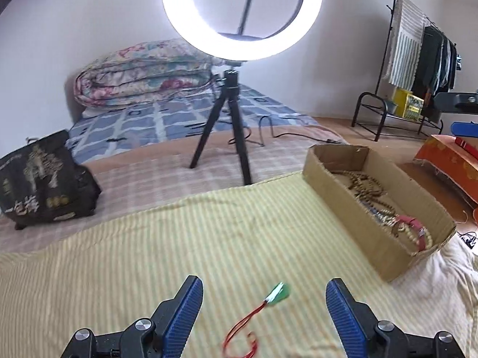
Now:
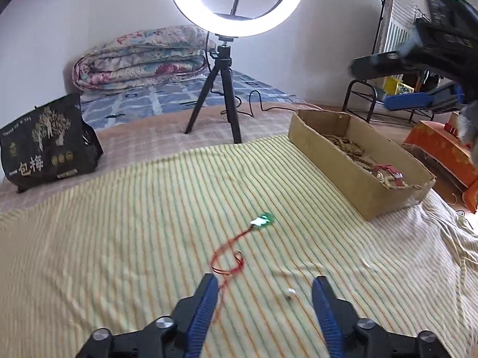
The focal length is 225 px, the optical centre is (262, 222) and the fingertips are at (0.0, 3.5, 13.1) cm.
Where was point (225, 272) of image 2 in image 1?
out of view
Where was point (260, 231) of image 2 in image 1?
[274, 307]
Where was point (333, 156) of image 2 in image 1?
[353, 207]
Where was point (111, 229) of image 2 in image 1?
[114, 294]
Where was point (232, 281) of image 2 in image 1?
out of view
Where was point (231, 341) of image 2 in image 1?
out of view
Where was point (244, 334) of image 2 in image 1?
out of view
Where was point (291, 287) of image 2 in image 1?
out of view
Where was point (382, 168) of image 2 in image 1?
[405, 222]
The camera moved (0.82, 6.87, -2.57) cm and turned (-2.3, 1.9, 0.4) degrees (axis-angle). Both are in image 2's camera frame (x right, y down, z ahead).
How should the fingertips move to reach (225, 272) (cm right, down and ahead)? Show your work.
Same point in image 1: out of view, so can't triangulate
Estimated depth ≈ 21.0 cm
Right of the camera = (x - centre x) · depth / focal length = (225 - 262) · 21.0 / 225 = -3.5 cm
Down from the camera = (y - centre y) · depth / focal length = (272 - 222) · 21.0 / 225 = 4.7 cm
From the fingertips = (right, down, depth) - fingertips = (-3.5, 4.7, 21.0) - (0.0, 3.5, 13.1) = (-3.5, 1.2, 7.9) cm
Between the fingers? no
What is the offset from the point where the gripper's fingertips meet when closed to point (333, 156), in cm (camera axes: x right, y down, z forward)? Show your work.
Same point in image 1: (353, 207)
Lens distortion: too large to triangulate
Estimated depth ≈ 31.1 cm
Right of the camera ≈ 10.5 cm
Down from the camera ≈ -9.9 cm
From the fingertips = (right, down, depth) - fingertips = (10.5, -9.9, 31.1) - (0.0, 3.5, 13.1) = (10.5, -13.4, 18.0) cm
Between the fingers? no
